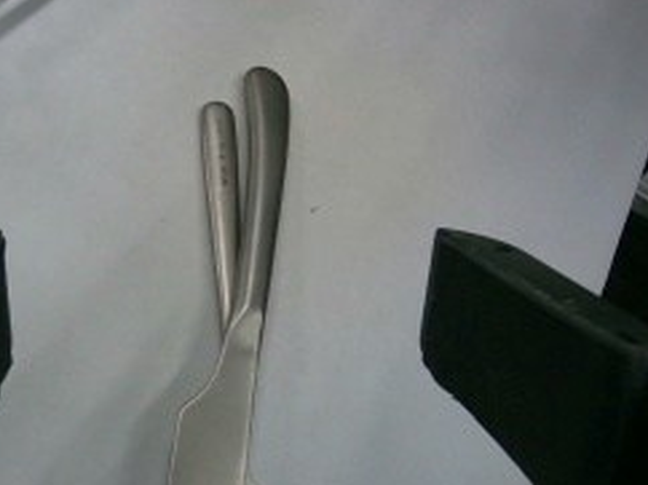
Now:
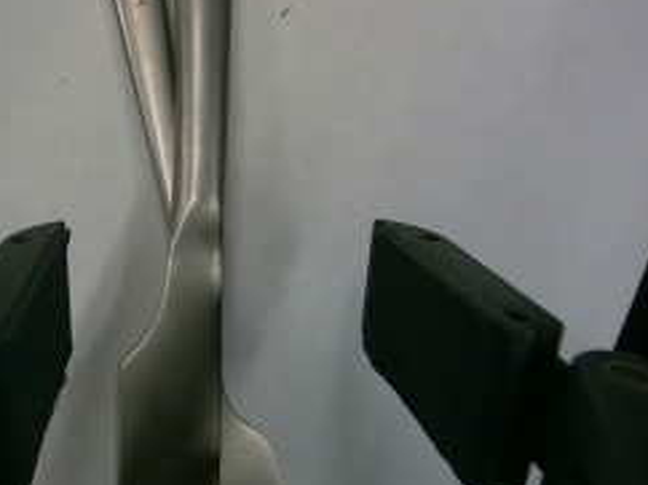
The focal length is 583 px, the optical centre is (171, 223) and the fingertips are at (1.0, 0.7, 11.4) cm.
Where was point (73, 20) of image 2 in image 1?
[177, 184]
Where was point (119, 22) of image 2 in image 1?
[206, 193]
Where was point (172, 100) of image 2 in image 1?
[236, 246]
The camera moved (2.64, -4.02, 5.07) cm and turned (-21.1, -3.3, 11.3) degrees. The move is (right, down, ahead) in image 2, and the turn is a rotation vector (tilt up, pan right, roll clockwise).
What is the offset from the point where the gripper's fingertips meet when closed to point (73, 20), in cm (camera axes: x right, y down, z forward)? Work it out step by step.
Match in image 1: (177, 184)
Lens distortion: small
With the camera's turn undone = (177, 184) rotated by (21.1, 3.3, -11.3) degrees = (182, -51)
Shift in x = 182 - 73 = 109 px
Pixels from centre = 182 - 171 = 11 px
Depth = (focal length * move right - pixels from centre * move ahead) / shift = (583 * 2.64 - 11 * 5.07) / 109 = (1539.12 - 55.77) / 109 = 1483.35 / 109 = 13.6 cm
Right of the camera = (x - centre x) * depth / focal length = (73 - 171) * 13.6 / 583 = -2.3 cm
Down from the camera = (y - centre y) * depth / focal length = (20 - 223) * 13.6 / 583 = -4.7 cm
From the fingertips = (right, down, depth) - fingertips = (-2.3, -4.7, 13.6) - (1.0, 0.7, 11.4) = (-3.3, -5.4, 2.2) cm
Between the fingers? no
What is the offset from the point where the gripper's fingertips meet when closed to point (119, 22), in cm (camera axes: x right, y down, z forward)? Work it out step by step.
Match in image 1: (206, 193)
Lens distortion: small
With the camera's turn undone = (206, 193) rotated by (21.1, 3.3, -11.3) degrees = (215, -47)
Shift in x = 215 - 119 = 96 px
Pixels from centre = 215 - 171 = 44 px
Depth = (focal length * move right - pixels from centre * move ahead) / shift = (583 * 2.64 - 44 * 5.07) / 96 = (1539.12 - 223.08) / 96 = 1316.04 / 96 = 13.7 cm
Right of the camera = (x - centre x) * depth / focal length = (119 - 171) * 13.7 / 583 = -1.2 cm
Down from the camera = (y - centre y) * depth / focal length = (22 - 223) * 13.7 / 583 = -4.7 cm
From the fingertips = (right, down, depth) - fingertips = (-1.2, -4.7, 13.7) - (1.0, 0.7, 11.4) = (-2.2, -5.4, 2.3) cm
Between the fingers? no
